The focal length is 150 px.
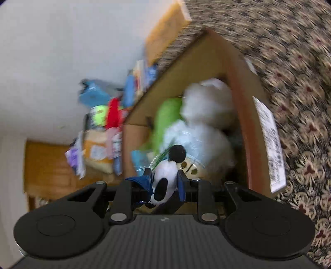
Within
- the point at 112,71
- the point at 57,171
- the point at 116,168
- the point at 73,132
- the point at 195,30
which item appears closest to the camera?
the point at 195,30

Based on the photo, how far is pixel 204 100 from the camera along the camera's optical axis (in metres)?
0.176

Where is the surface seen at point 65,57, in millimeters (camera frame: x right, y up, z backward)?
(-532, 410, -616)

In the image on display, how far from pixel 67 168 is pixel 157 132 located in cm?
249.4

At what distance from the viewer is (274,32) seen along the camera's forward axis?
156 mm

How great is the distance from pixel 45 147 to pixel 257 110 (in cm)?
278.6

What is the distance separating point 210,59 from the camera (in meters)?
0.203

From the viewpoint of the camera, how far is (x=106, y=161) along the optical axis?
0.873 metres

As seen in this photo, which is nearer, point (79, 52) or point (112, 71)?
point (79, 52)

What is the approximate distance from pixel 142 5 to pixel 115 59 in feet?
1.141

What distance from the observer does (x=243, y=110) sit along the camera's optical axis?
0.113 m

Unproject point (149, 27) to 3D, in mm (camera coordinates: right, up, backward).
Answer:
(-69, 459, -548)

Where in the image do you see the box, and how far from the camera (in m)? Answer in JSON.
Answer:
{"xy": [244, 115], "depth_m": 0.111}

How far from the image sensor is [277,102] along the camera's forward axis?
0.165 meters

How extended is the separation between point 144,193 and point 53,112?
58.65 inches

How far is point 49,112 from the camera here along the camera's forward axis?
1141 millimetres

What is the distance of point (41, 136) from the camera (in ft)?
5.614

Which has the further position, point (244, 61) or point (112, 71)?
point (112, 71)
